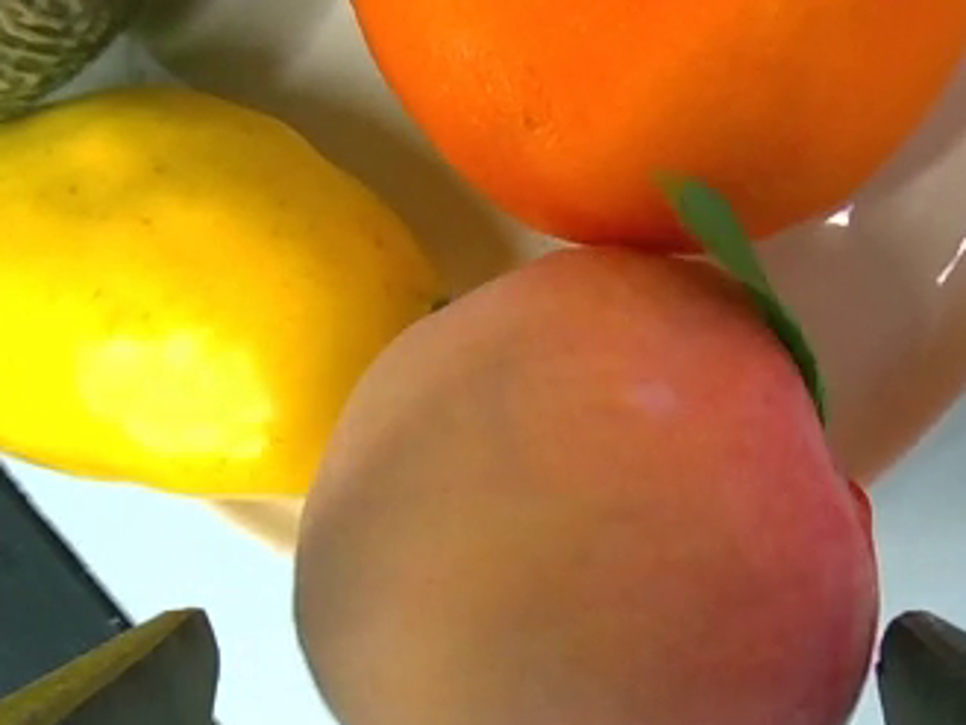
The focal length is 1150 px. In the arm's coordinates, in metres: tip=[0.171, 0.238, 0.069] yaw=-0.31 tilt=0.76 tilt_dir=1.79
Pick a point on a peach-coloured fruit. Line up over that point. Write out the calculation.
Peach-coloured fruit: pixel (588, 553)
Going straight down, the gripper lands at: (547, 630)
Error right in the picture ≈ 0.019 m
Error up in the picture ≈ 0.021 m
Picture right, in the arm's axes = (cos(yaw), sin(yaw)) = (cos(-0.31), sin(-0.31)) = (0.952, -0.305)
Picture up, in the arm's axes = (-sin(yaw), cos(yaw)) = (0.305, 0.952)
Move = error right * picture right + error up * picture up = 0.019 * (0.952, -0.305) + 0.021 * (0.305, 0.952) = (0.024, 0.014) m
Goal = tip + move = (0.171, 0.238) + (0.024, 0.014) = (0.195, 0.252) m
Distance to move = sqrt(0.024^2 + 0.014^2) = 0.028 m
Lined up already (within 0.02 m)? 0.028 >= 0.02, so no
